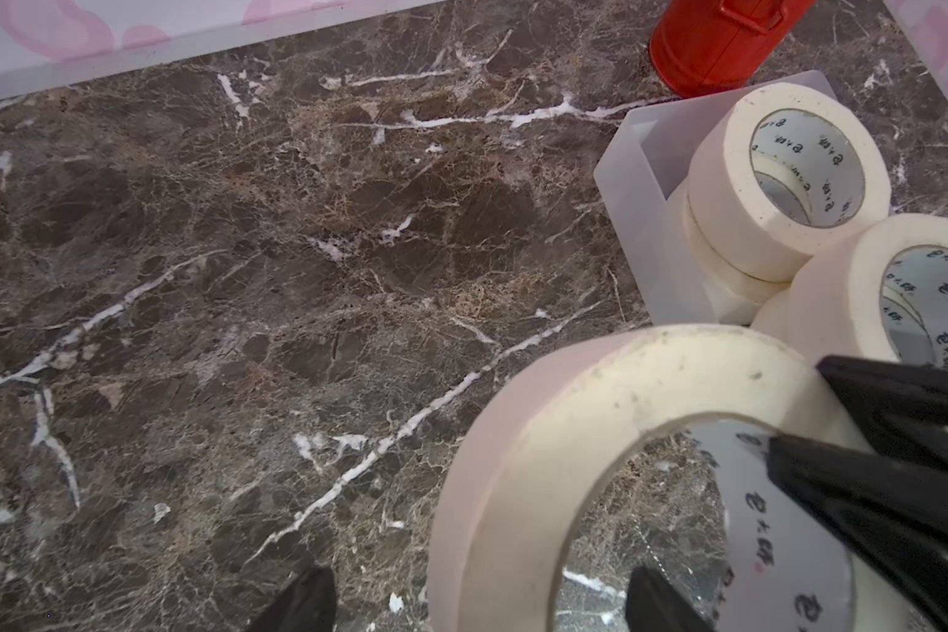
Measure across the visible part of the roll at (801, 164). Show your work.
Physical size: about 12.5 cm
Opposite edges: (702, 230), (862, 125)
Size in pixels = sqrt((862 - 702)^2 + (230 - 125)^2) = 191 px
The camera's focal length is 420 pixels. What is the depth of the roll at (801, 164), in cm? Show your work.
Depth = focal length * physical size / size in pixels = 420 * 12.5 / 191 = 27.5 cm
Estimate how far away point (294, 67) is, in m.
0.315
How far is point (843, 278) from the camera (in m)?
0.205
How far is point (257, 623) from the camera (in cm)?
7.3
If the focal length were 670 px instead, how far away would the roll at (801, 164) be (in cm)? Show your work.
Depth = focal length * physical size / size in pixels = 670 * 12.5 / 191 = 43.8 cm
